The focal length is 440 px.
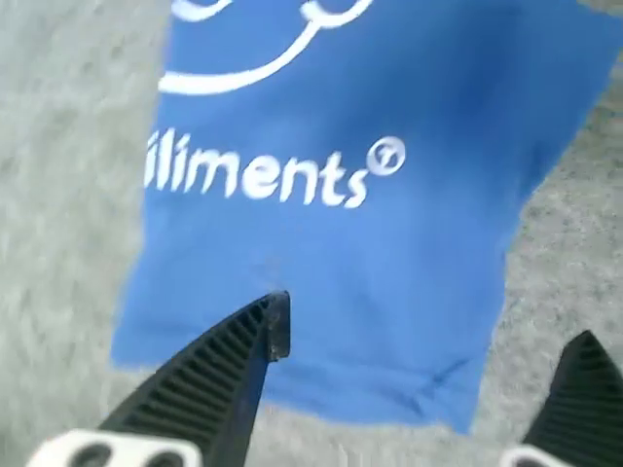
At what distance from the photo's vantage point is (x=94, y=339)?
0.225 m

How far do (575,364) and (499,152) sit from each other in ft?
0.319

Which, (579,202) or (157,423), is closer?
(157,423)

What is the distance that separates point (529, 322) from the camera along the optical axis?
0.615 ft

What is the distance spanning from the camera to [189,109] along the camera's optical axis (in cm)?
18.7

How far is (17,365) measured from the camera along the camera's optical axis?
237 millimetres

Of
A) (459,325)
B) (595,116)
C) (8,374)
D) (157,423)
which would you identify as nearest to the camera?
(157,423)

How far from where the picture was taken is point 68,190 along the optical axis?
0.206 m

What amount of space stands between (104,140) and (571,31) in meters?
0.194

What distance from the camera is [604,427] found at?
0.079 metres

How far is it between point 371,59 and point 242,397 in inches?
5.26

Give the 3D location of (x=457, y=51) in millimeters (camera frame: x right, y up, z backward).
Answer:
(51, 69, -166)

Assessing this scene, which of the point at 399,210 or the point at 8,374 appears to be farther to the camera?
the point at 8,374

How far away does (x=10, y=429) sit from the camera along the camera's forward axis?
0.822 feet

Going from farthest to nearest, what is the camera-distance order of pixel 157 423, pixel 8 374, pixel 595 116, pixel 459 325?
pixel 8 374, pixel 459 325, pixel 595 116, pixel 157 423

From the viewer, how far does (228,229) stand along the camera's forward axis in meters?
0.198

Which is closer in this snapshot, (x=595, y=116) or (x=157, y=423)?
(x=157, y=423)

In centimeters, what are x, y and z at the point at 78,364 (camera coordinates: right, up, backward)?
(-12.7, -6.8, -23.0)

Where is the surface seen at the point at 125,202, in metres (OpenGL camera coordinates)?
(-0.090, 0.015, -0.203)

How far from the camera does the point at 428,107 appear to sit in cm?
17.2

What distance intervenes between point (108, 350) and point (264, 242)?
0.104 m

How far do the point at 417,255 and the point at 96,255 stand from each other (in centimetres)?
15.1

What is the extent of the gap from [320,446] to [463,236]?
12.6 centimetres
